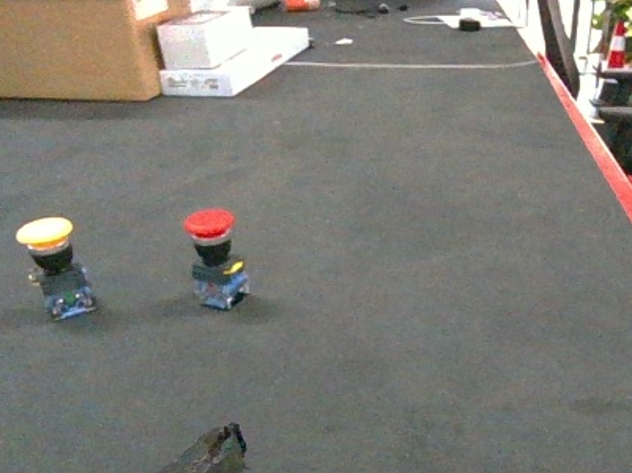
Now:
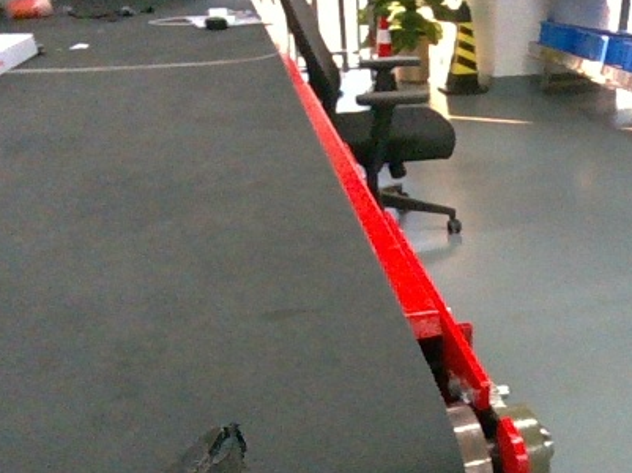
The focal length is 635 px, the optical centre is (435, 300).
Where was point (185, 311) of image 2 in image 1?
[481, 376]
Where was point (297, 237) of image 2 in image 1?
[595, 293]
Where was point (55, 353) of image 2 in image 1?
[346, 407]
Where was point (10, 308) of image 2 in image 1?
[297, 336]
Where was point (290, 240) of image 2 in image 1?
[588, 296]
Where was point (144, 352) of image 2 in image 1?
[441, 426]
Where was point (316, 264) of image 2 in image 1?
[625, 335]
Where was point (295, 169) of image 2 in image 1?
[577, 201]
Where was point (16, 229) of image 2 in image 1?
[297, 237]
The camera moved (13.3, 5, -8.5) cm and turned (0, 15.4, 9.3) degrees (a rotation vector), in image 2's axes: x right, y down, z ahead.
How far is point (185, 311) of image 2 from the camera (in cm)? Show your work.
Same point in image 1: (481, 376)
Lens distortion: small
Without the rotation = (481, 376) rotated by (0, -15.4, -9.3) degrees = (321, 383)
Disparity in x = 321 − 185 = 136 px
Pixels from centre = 321 − 435 = -114 px
Depth = (focal length × move right − pixels from centre × move ahead) / disparity = (635 × 13.3 − (-114) × (-8.5)) / 136 = (8445.5 − 969) / 136 = 7476.5 / 136 = 55.0 cm
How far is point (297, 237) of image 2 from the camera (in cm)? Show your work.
Same point in image 1: (595, 293)
Lens distortion: small
Without the rotation = (595, 293) rotated by (0, -15.4, -9.3) degrees = (419, 282)
Disparity in x = 419 − 297 = 122 px
Pixels from centre = 419 − 435 = -16 px
Depth = (focal length × move right − pixels from centre × move ahead) / disparity = (635 × 13.3 − (-16) × (-8.5)) / 122 = (8445.5 − 136) / 122 = 8309.5 / 122 = 68.1 cm
